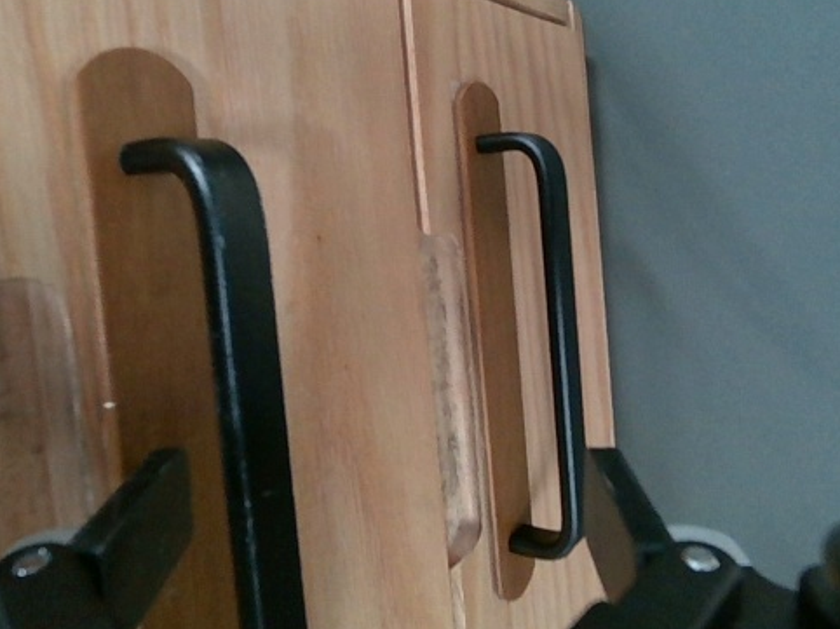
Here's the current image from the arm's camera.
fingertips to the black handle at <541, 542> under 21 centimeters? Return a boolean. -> true
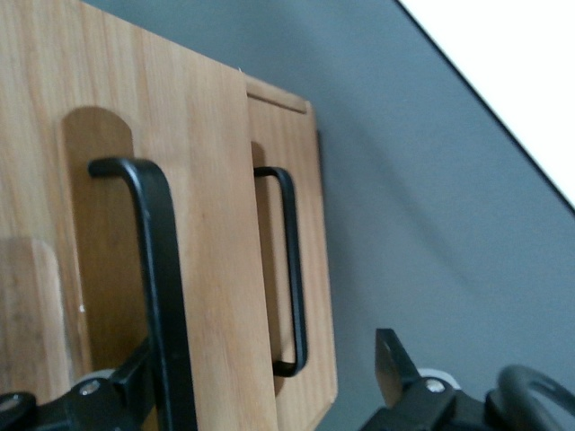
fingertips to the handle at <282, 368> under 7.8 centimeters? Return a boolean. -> false
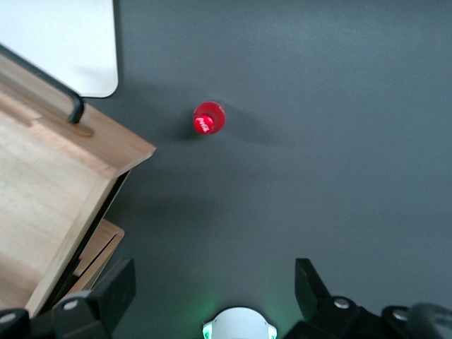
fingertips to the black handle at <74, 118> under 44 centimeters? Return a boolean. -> true
